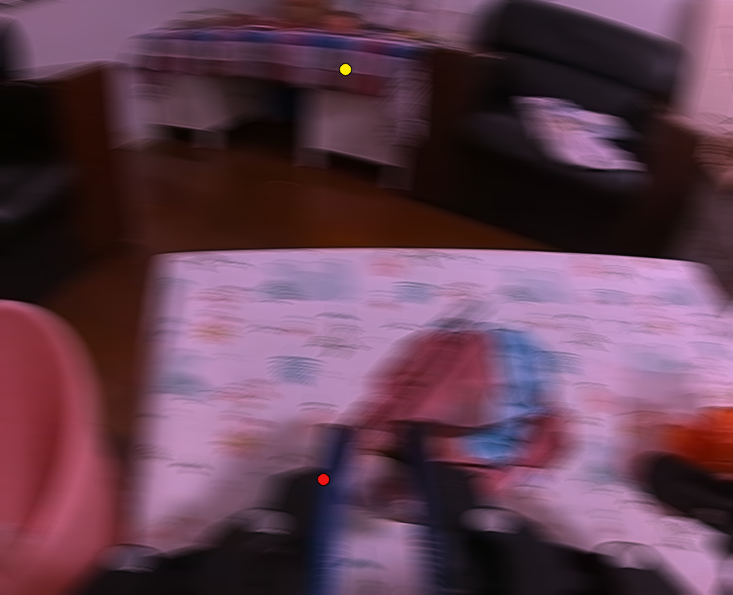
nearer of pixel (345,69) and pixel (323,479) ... pixel (323,479)
